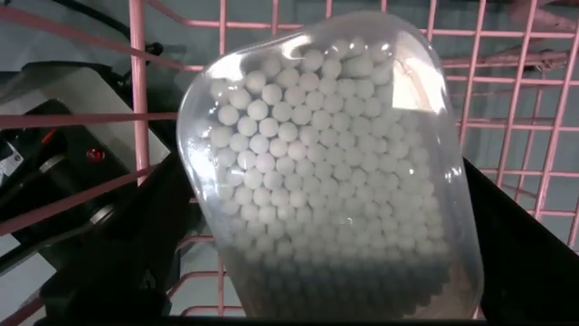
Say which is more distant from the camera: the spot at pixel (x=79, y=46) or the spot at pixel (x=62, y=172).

The spot at pixel (x=79, y=46).

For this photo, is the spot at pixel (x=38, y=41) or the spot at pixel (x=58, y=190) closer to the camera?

The spot at pixel (x=58, y=190).

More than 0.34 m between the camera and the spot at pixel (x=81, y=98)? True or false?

True.

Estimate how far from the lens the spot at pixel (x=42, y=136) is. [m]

0.618 m.

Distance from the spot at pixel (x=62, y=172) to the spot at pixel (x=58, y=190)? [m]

0.040 m.

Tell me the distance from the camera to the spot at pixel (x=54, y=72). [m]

0.557 m.

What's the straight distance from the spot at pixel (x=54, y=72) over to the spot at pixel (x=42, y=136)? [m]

0.147 m.

